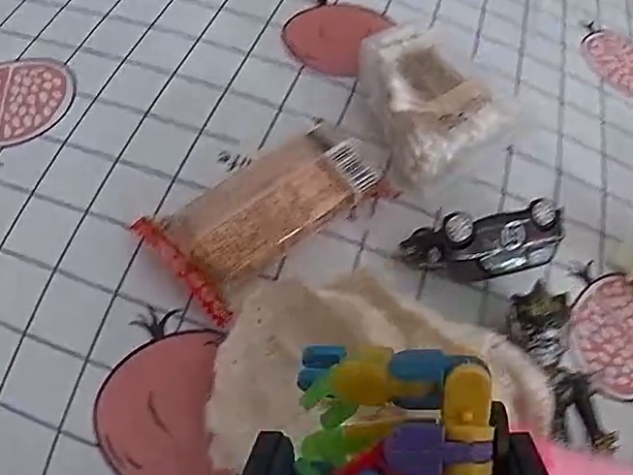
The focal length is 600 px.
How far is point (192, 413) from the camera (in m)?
0.199
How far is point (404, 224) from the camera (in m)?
0.257
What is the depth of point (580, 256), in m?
0.284
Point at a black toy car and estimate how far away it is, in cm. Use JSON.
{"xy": [518, 240], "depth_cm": 25.0}
